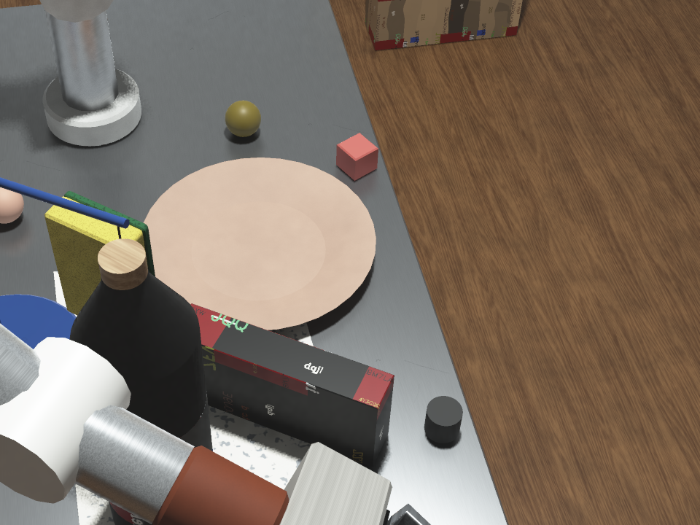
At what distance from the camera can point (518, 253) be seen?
208.9cm

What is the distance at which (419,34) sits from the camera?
8.086 ft

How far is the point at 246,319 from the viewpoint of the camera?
1063 millimetres

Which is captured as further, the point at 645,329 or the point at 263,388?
the point at 645,329

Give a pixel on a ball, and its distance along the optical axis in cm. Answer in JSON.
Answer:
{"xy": [243, 118], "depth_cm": 122.8}

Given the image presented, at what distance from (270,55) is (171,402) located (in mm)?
675

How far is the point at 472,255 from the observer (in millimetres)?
2082

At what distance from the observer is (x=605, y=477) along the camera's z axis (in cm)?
177.6

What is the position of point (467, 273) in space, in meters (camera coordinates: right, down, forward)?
(0.212, 0.019, 2.052)

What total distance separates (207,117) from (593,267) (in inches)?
39.95

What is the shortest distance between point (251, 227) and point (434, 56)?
1.403 m

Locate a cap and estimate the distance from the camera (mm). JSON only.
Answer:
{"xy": [443, 419], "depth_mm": 983}

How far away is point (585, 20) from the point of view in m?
2.577

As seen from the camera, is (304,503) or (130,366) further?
(130,366)

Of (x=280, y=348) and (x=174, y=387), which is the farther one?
(x=280, y=348)

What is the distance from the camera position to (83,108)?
4.010 feet

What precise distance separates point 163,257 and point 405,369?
0.867 ft

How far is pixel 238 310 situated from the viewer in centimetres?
107.6

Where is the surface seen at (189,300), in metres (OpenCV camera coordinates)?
(-0.153, 0.036, 1.077)
